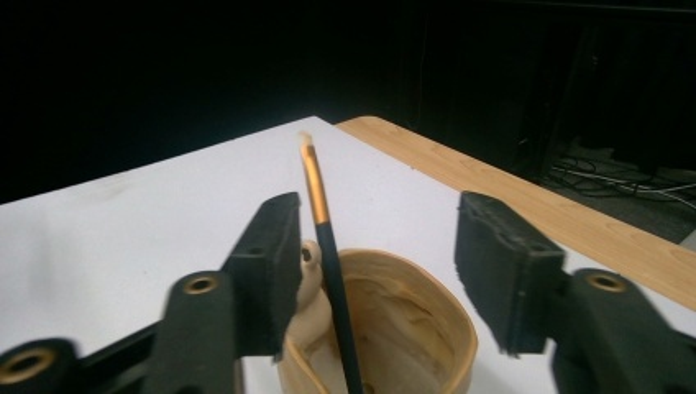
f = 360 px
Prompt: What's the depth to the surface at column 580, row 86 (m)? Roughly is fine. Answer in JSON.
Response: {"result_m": 1.2}

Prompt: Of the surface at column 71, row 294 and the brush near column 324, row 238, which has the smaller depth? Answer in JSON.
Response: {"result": "brush near column 324, row 238"}

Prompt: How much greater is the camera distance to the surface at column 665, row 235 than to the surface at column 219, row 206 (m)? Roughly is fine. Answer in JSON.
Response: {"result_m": 1.0}

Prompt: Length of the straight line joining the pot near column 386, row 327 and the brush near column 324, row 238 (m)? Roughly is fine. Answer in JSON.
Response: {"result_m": 0.1}

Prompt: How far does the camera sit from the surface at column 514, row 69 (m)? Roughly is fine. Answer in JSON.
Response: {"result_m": 1.3}

